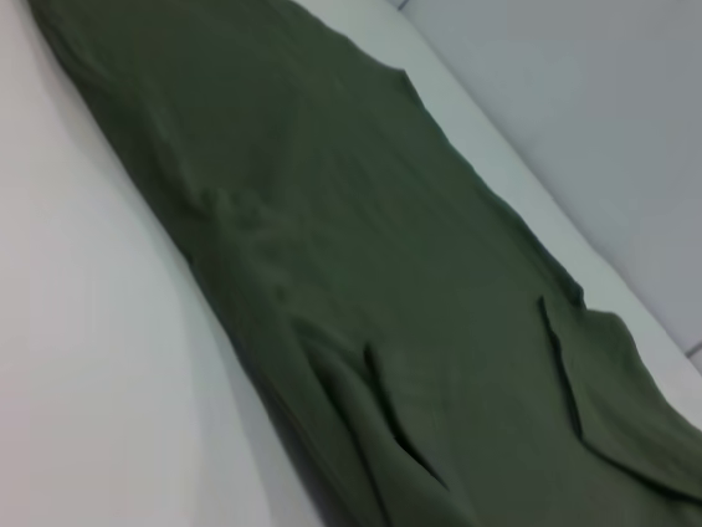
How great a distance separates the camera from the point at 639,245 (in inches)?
39.70

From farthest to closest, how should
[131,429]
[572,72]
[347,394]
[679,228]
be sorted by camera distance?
[572,72]
[679,228]
[347,394]
[131,429]

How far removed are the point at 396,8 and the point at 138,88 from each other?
104.2cm

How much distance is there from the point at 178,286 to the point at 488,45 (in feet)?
3.42

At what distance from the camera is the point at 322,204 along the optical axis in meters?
0.43

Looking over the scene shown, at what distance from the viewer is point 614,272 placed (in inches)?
38.96

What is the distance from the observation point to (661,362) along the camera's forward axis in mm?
797

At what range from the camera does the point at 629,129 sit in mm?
1049

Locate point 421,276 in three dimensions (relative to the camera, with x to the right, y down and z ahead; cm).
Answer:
(4.3, 0.8, 46.3)

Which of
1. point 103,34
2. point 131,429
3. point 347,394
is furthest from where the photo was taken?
point 103,34

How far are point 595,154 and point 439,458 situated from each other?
833 millimetres

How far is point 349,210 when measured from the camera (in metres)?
0.46

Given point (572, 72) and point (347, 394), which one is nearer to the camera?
point (347, 394)

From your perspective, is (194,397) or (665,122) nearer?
(194,397)

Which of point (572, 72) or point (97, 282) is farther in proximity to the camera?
point (572, 72)

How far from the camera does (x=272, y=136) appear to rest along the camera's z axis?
0.45 meters

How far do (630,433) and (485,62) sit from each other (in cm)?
82.2

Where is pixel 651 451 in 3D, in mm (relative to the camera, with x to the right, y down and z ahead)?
(205, 129, 525)

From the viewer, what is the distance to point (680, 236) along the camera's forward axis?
97.7cm

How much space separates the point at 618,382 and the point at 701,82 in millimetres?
583

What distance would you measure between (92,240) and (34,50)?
0.11 metres

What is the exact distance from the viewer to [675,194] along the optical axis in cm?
99.1

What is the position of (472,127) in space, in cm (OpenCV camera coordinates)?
(16.4, -18.4, 102.6)
